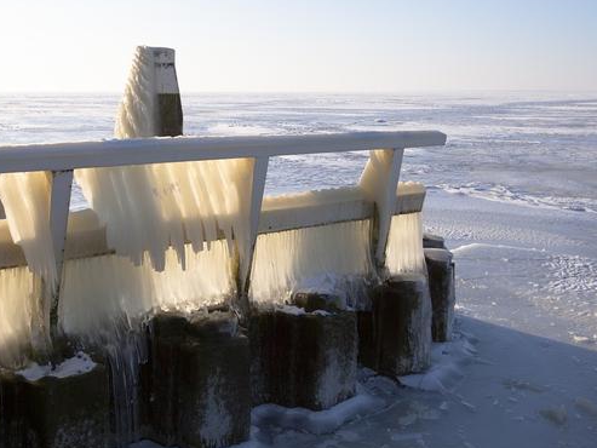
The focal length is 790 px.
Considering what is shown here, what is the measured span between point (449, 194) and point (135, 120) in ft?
27.5

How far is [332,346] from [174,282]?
85 cm

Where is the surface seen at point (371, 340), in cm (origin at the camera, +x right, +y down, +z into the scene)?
(42, 67, 458)

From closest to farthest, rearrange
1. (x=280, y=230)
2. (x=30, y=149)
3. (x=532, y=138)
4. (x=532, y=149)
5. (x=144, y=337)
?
1. (x=30, y=149)
2. (x=144, y=337)
3. (x=280, y=230)
4. (x=532, y=149)
5. (x=532, y=138)

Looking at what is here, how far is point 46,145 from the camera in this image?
2.87 m

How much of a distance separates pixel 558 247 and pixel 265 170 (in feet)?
16.7

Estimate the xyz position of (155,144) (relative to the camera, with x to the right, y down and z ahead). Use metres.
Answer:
(-0.59, -0.33, 3.21)

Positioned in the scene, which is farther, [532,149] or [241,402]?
[532,149]

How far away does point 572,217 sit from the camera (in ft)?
33.0

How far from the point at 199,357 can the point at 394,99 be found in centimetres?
7675

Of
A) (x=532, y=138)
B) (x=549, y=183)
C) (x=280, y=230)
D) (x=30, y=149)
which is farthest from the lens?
(x=532, y=138)

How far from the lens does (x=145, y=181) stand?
3.51 m

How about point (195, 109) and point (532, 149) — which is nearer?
point (532, 149)

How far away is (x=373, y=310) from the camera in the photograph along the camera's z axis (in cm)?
454

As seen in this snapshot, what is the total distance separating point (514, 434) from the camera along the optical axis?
3915 millimetres

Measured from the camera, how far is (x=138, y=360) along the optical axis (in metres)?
3.45

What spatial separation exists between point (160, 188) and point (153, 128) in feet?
2.68

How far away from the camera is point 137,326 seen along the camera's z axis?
3473 mm

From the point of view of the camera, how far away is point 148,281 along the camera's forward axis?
3.58 m

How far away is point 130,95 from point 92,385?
189 centimetres

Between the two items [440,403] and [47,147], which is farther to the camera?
[440,403]

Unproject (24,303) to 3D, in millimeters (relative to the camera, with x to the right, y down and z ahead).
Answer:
(-1101, 320, 3119)

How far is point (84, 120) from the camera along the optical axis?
30.2 metres
